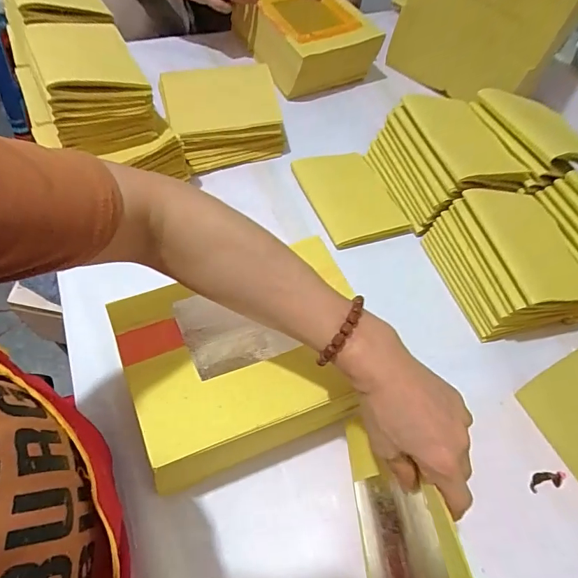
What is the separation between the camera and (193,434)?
13.40 inches

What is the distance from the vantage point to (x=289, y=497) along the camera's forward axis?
0.427 m

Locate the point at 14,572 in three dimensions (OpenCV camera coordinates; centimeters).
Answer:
(-11.1, 11.5, 16.1)

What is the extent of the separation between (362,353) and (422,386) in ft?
0.175

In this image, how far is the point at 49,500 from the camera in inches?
7.00

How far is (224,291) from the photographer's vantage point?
303mm

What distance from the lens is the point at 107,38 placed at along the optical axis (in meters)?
0.557

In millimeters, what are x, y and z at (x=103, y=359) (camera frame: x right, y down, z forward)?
(-237, 90, 528)

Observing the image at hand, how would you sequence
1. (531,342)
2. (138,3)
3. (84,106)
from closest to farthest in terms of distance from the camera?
(84,106) → (531,342) → (138,3)

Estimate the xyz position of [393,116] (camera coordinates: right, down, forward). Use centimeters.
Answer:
(14.7, -24.9, 65.5)

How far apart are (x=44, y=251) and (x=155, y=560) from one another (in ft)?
1.074

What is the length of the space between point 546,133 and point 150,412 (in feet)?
2.071

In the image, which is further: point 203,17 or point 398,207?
point 203,17

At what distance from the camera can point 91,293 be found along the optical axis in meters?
0.521

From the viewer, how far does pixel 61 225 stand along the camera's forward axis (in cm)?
21.3

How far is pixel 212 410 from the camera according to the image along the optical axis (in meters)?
0.355

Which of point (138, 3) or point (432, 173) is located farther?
point (138, 3)

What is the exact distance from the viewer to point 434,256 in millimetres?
613

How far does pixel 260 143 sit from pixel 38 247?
504mm

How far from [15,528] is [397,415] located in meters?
0.232

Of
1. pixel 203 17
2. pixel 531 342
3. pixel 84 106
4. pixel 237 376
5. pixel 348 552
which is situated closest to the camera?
pixel 237 376

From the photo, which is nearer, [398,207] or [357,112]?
[398,207]

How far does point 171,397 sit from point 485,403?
36.9cm
